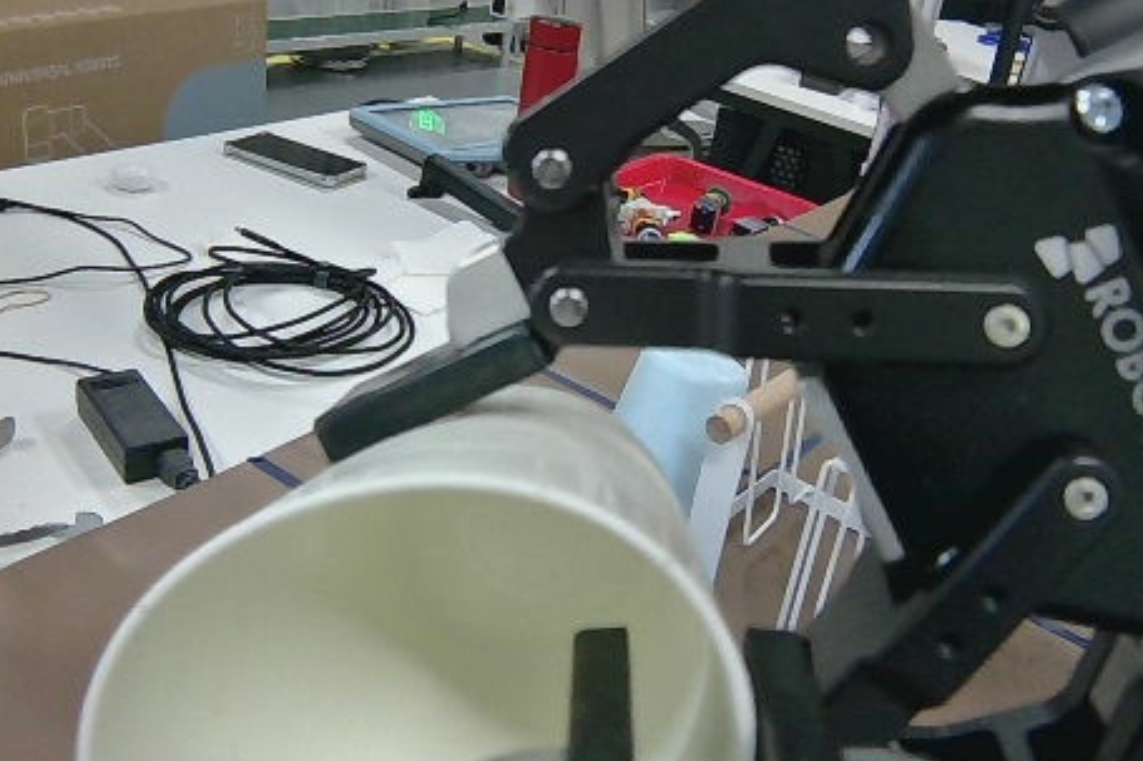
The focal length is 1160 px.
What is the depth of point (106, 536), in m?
0.64
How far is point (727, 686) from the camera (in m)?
0.14
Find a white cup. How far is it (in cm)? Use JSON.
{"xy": [368, 641], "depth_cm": 20.3}
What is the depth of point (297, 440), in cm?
74.9
